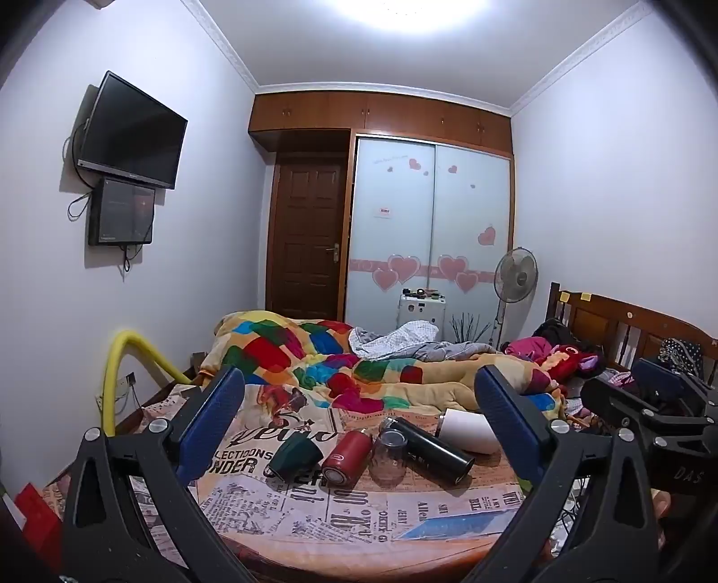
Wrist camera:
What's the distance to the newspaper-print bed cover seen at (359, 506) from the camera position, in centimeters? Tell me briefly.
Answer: The newspaper-print bed cover seen at (359, 506) appears at a camera distance of 35.4cm.
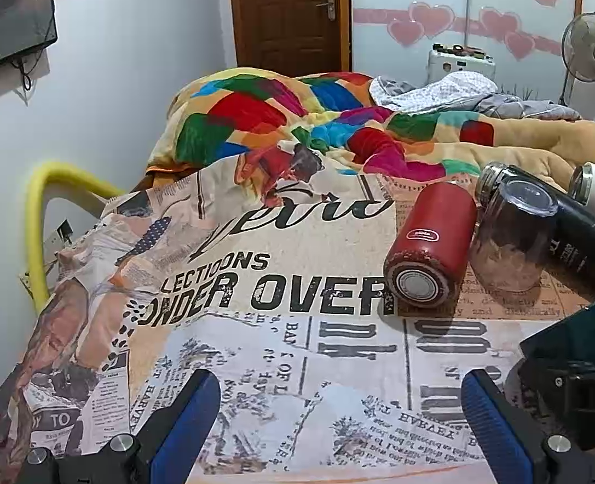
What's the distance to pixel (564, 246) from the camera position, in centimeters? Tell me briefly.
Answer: Pixel (564, 246) appears at a camera distance of 24.2cm.
